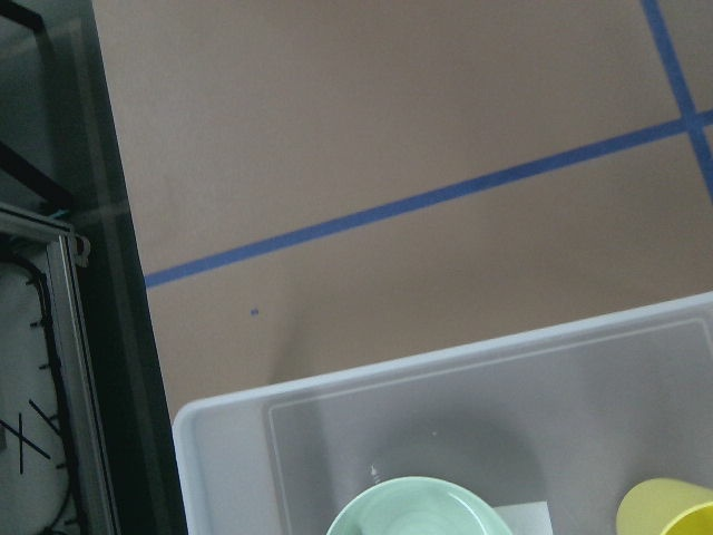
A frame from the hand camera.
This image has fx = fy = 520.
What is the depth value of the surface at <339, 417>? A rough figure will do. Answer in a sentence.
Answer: That's 352 millimetres.
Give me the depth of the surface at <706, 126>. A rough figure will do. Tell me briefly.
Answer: Depth: 338 millimetres.
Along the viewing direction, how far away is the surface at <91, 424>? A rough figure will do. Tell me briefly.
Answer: Maybe 1167 millimetres.
